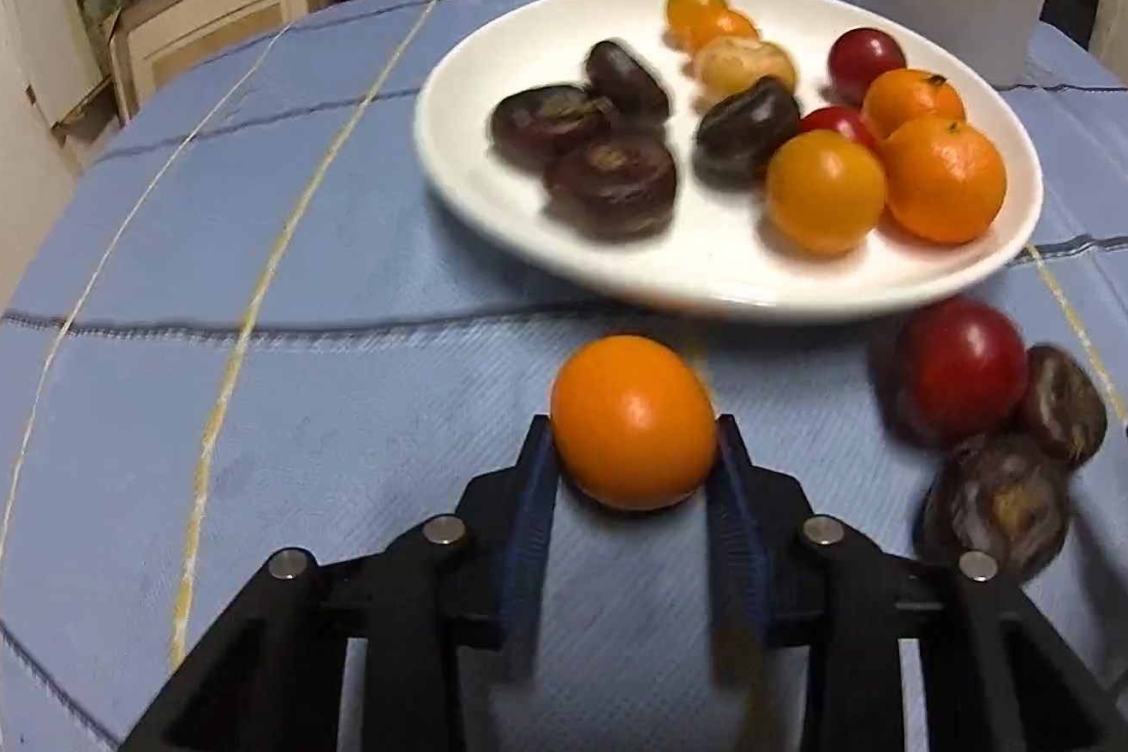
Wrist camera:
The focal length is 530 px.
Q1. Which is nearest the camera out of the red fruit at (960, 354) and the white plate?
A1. red fruit

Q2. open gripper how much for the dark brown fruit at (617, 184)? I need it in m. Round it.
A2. 0.04

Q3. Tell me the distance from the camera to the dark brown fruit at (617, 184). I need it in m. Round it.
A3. 0.16

